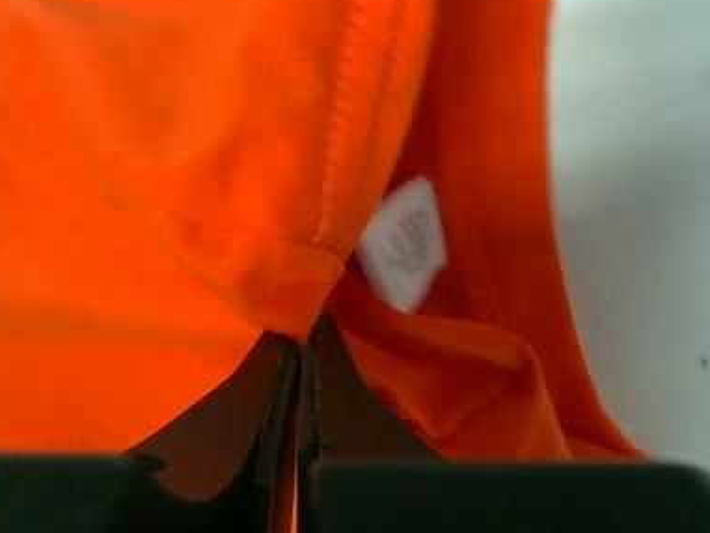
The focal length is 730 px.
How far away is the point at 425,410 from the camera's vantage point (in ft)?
0.590

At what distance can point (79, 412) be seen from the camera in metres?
0.227

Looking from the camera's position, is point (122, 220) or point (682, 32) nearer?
point (682, 32)

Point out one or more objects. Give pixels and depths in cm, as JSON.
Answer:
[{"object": "white neck label", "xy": [403, 243], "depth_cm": 18.3}, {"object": "orange cloth", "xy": [79, 166], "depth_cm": 20.0}]

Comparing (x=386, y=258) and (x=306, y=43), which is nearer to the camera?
(x=306, y=43)

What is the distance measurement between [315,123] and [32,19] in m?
0.087

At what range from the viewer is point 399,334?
0.178 metres

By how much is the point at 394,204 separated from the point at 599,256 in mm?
54

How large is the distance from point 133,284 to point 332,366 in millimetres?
107

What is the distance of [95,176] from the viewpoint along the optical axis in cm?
19.3

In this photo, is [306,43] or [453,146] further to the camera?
[453,146]

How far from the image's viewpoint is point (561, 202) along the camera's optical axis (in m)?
0.182

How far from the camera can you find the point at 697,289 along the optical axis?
182 millimetres

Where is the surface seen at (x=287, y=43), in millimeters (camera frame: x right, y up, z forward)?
(-15, 49, 158)

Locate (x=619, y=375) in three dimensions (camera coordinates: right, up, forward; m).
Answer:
(0.071, -0.029, 0.198)

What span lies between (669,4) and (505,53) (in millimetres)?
36

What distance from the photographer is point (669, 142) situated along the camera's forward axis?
0.557 ft

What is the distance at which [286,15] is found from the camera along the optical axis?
0.517 ft
